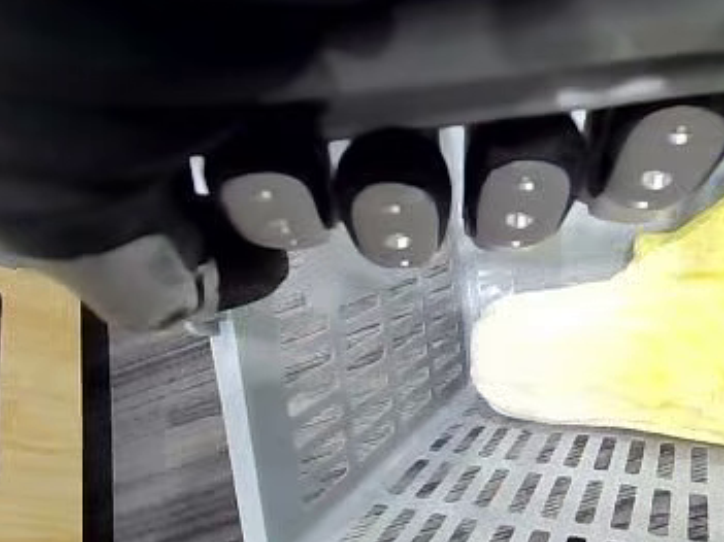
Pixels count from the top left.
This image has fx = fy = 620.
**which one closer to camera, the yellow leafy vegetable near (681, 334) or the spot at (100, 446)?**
The yellow leafy vegetable near (681, 334)

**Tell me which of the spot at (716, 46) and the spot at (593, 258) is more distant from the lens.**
The spot at (593, 258)

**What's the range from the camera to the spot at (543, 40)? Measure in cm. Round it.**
6 cm

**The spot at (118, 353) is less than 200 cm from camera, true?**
Yes

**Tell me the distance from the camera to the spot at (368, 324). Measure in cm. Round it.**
29 cm

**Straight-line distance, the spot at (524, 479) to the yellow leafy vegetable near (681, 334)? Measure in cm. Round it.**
12 cm

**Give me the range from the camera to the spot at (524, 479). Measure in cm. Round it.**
29 cm

